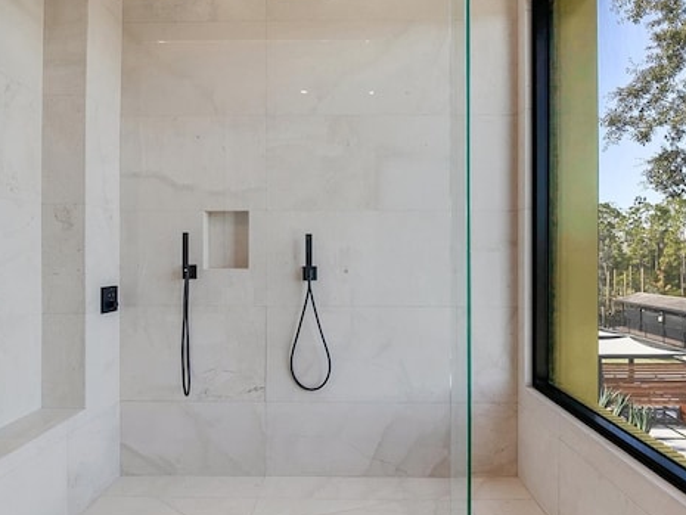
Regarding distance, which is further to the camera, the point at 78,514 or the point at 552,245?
the point at 552,245

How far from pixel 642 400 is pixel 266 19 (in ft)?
5.82

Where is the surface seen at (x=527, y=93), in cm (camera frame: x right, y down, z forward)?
(80, -72, 208)

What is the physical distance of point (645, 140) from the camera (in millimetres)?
1426

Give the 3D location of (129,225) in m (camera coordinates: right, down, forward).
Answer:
(-0.77, -0.12, 1.71)

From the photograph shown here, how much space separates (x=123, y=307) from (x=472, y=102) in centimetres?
170

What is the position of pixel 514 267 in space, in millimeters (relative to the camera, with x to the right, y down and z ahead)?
(770, 45, 2165)

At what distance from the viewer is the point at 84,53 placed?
1673 mm

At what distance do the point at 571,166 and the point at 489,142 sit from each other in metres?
0.42

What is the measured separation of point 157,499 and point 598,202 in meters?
1.84

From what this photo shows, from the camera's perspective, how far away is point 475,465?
7.16 feet

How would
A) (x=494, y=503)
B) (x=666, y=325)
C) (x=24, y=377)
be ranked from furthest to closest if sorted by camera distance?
(x=494, y=503) > (x=24, y=377) > (x=666, y=325)

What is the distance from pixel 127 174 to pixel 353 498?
1.37 m

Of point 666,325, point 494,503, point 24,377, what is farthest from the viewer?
point 494,503

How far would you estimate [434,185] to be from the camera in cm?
171

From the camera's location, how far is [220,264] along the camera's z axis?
1.73 metres

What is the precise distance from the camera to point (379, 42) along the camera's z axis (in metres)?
1.73

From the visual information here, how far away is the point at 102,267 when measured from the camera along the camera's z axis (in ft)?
5.60

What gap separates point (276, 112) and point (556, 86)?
117 cm

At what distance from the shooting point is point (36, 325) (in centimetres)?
166

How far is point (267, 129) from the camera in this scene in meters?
1.72

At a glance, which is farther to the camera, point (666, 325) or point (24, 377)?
point (24, 377)
